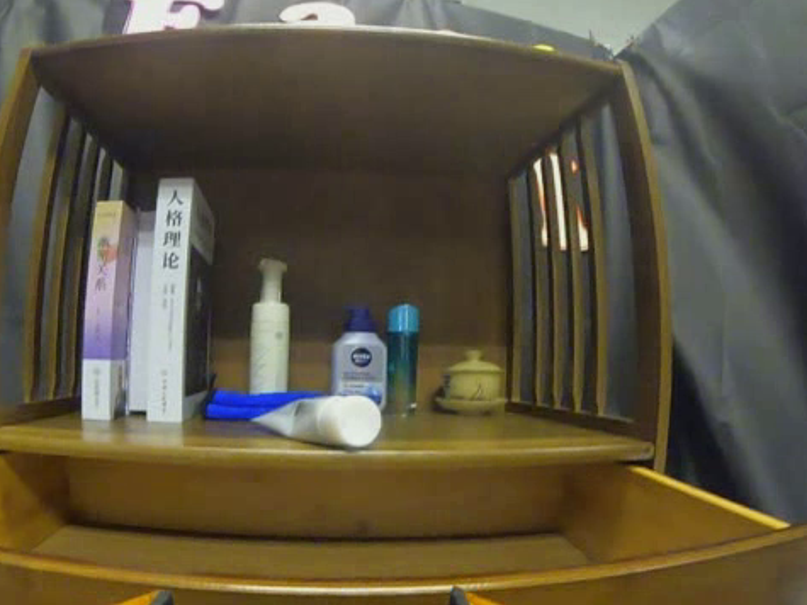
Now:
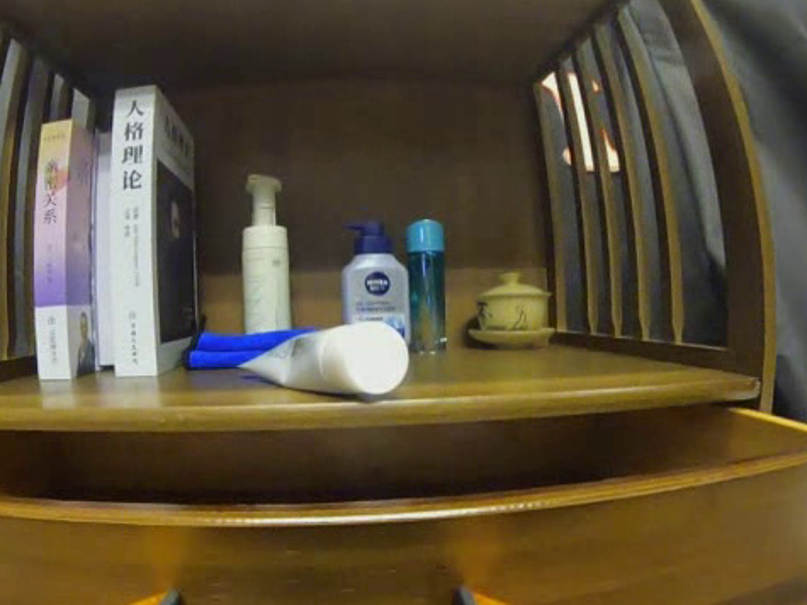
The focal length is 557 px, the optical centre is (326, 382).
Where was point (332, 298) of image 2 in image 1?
[323, 365]
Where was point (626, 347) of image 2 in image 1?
[561, 416]
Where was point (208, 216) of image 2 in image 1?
[222, 286]
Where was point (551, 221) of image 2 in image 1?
[512, 304]
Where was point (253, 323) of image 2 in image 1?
[258, 383]
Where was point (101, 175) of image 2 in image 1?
[141, 250]
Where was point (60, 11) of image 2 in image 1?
[115, 98]
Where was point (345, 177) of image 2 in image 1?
[342, 256]
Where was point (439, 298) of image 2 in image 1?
[412, 369]
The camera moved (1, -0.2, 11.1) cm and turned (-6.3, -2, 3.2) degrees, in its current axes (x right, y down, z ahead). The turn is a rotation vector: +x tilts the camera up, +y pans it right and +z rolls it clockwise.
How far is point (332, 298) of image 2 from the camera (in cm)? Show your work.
Same point in image 1: (323, 365)
Lens distortion: too large to triangulate
Depth ≈ 60.7 cm
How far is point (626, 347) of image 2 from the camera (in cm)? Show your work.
Same point in image 1: (561, 416)
Lens distortion: too large to triangulate
Depth ≈ 42.7 cm
